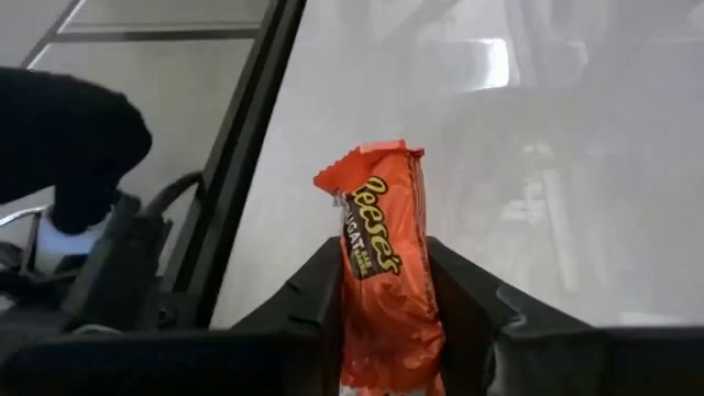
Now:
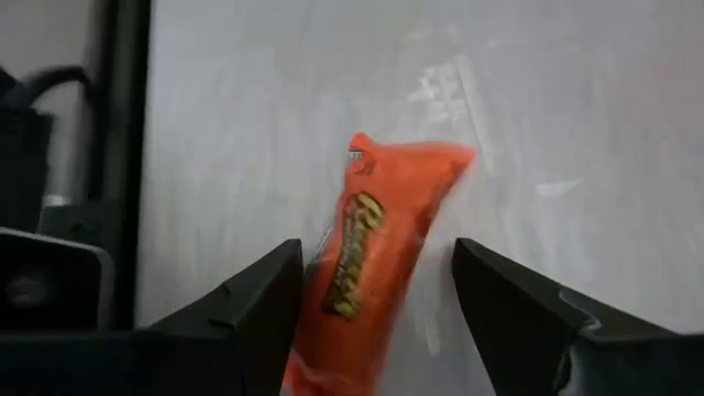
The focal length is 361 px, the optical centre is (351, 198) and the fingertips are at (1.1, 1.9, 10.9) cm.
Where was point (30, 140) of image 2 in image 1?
[151, 246]
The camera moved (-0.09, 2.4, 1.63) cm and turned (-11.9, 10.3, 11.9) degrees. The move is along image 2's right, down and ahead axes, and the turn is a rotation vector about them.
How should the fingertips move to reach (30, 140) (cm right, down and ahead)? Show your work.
Match in image 1: (151, 246)
Lens distortion: small
With the camera's turn undone = (151, 246) rotated by (11.9, -10.3, -11.9) degrees = (70, 224)
Shift in y = 224 - 140 = 84 px
Pixels from centre = 224 - 198 = 26 px
Depth = (focal length * move down - pixels from centre * move ahead) / shift = (361 * 2.4 - 26 * 1.63) / 84 = (866.4 - 42.38) / 84 = 824.02 / 84 = 9.8 cm
Right of the camera ~ -8.9 cm
Down from the camera ~ -1.6 cm
Offset = (right, down, depth) - fingertips = (-8.9, -1.6, 9.8) - (1.1, 1.9, 10.9) = (-10.0, -3.5, -1.1) cm
Would the fingertips close on that exact spot? no
